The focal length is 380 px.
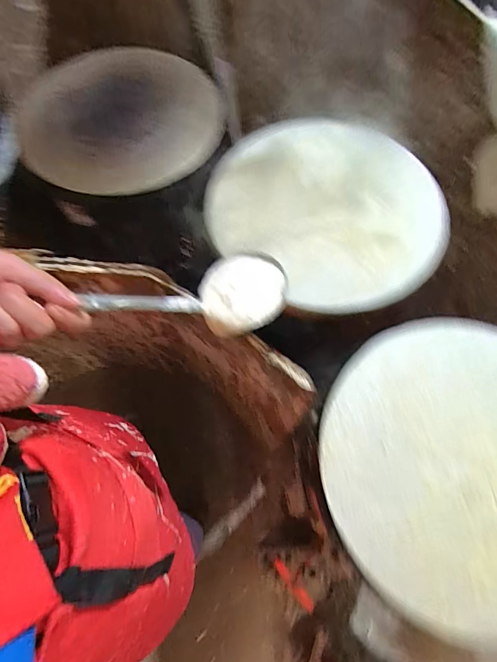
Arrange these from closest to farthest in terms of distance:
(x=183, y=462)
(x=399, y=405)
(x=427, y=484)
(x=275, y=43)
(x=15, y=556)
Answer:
(x=15, y=556) < (x=427, y=484) < (x=399, y=405) < (x=275, y=43) < (x=183, y=462)

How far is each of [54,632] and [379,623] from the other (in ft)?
3.608

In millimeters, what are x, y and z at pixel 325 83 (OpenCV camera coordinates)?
(184, -581, 939)

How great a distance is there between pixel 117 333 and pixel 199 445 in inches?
21.38

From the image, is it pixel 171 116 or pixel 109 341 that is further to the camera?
pixel 109 341

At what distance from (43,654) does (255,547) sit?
0.994 metres

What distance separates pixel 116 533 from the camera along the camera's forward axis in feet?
1.307

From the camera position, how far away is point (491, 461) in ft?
1.537

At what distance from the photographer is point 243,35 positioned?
1.253m

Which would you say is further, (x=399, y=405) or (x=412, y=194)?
(x=412, y=194)

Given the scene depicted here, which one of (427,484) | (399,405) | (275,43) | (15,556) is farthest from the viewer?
(275,43)

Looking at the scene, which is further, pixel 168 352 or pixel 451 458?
pixel 168 352

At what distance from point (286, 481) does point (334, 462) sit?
2.897ft

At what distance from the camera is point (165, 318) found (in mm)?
909

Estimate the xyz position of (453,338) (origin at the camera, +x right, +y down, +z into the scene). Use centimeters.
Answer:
(28.5, 1.1, 52.1)

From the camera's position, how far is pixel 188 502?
4.218ft

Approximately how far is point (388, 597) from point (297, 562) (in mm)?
822

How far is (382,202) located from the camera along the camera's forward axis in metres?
0.628

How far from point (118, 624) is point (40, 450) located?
22.3 centimetres

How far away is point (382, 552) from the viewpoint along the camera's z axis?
1.375 ft

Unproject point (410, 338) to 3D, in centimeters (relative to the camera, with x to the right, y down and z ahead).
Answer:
(22.8, 1.2, 52.8)

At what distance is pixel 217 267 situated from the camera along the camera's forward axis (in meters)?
0.443

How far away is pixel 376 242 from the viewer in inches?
23.97
